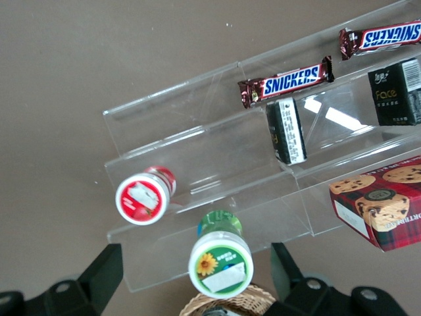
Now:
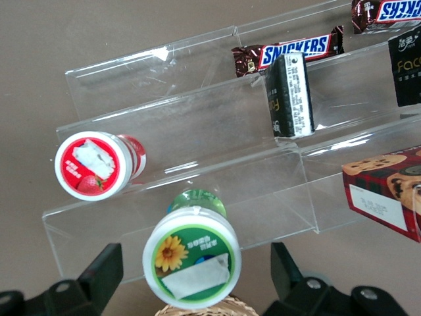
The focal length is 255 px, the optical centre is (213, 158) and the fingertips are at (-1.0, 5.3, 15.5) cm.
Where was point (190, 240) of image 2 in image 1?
[218, 255]
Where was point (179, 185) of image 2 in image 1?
[205, 205]
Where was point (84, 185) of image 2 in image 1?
[138, 214]
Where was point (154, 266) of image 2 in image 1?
[197, 272]
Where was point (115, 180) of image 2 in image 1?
[159, 210]
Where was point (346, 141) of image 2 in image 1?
[332, 164]
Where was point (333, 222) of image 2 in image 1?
[325, 227]
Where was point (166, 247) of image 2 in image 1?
[203, 260]
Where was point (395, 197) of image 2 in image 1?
[360, 215]
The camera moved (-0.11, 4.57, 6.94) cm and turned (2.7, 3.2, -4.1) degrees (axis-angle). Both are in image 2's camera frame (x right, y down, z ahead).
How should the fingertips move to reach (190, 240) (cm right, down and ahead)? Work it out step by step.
In image 1: (218, 255)
Lens distortion: small
Corrected for the turn = (218, 255) rotated by (-2.7, -3.2, 4.1) degrees = (196, 269)
Disparity in y = 269 - 240 = 29 px
Pixels from centre = 269 - 158 = 111 px
Depth = (focal length * move down - pixels from centre * move ahead) / disparity = (255 * 4.57 - 111 * 6.94) / 29 = (1165.35 - 770.34) / 29 = 395.01 / 29 = 13.6 cm
Right of the camera = (x - centre x) * depth / focal length = (190 - 213) * 13.6 / 255 = -1.2 cm
Down from the camera = (y - centre y) * depth / focal length = (240 - 158) * 13.6 / 255 = 4.4 cm
Offset = (right, down, depth) - fingertips = (-1.2, 4.4, 13.6) - (-1.0, 5.3, 15.5) = (-0.2, -0.9, -1.9) cm
Would the fingertips close on that exact spot? maybe
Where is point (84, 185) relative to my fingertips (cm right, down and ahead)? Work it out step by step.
In image 1: (138, 214)
Lens distortion: small
Corrected for the turn = (138, 214) rotated by (-2.7, -3.2, 4.1) degrees = (117, 222)
Disparity in y = 222 - 185 = 37 px
Pixels from centre = 222 - 158 = 64 px
Depth = (focal length * move down - pixels from centre * move ahead) / disparity = (255 * 4.57 - 64 * 6.94) / 37 = (1165.35 - 444.16) / 37 = 721.19 / 37 = 19.5 cm
Right of the camera = (x - centre x) * depth / focal length = (84 - 213) * 19.5 / 255 = -9.9 cm
Down from the camera = (y - centre y) * depth / focal length = (185 - 158) * 19.5 / 255 = 2.1 cm
Offset = (right, down, depth) - fingertips = (-9.9, 2.1, 19.5) - (-1.0, 5.3, 15.5) = (-8.9, -3.2, 4.0) cm
Would the fingertips close on that exact spot? no
